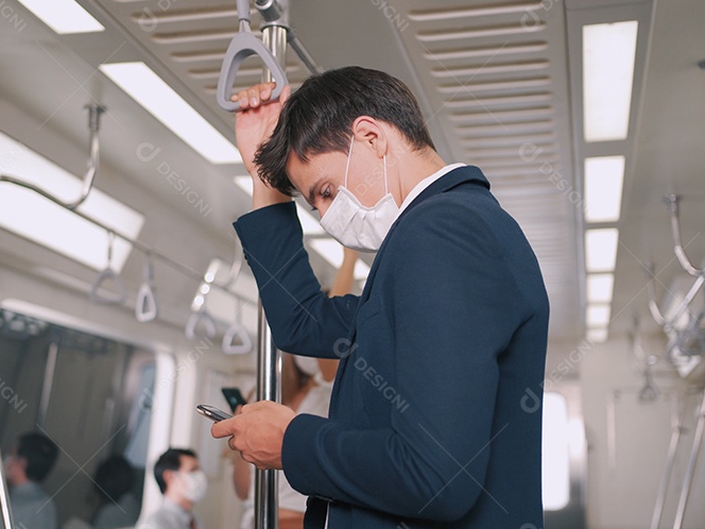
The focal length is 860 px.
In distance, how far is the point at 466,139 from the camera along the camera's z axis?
3.33 meters

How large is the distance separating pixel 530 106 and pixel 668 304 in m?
4.59

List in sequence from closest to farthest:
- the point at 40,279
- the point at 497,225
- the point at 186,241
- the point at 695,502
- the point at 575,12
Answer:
the point at 497,225 < the point at 575,12 < the point at 40,279 < the point at 186,241 < the point at 695,502

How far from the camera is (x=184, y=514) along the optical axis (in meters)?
4.51

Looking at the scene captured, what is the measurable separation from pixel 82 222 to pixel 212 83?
5.37ft

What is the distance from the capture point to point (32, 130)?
3.40 metres

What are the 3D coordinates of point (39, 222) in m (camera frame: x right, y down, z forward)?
(-1.43, -0.19, 3.81)

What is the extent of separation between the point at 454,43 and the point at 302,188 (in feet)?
4.93

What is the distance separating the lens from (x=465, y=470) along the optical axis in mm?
935

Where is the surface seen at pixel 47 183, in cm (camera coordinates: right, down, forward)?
(-135, -36, 369)

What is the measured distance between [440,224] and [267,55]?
0.62 m

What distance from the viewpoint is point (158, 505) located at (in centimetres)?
551

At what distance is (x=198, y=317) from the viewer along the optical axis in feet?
13.8

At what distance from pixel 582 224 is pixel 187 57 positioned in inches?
98.8

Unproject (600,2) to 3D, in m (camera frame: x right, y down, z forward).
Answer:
(0.66, -0.70, 2.38)

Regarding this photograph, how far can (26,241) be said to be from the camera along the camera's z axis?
3.71 meters

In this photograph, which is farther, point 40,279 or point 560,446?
point 560,446

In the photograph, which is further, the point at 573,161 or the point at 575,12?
the point at 573,161

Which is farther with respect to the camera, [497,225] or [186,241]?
[186,241]

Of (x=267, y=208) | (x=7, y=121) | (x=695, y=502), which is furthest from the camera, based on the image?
(x=695, y=502)

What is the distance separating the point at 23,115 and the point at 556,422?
23.5 feet

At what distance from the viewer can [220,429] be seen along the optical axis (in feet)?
3.64

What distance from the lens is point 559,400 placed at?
9125 mm
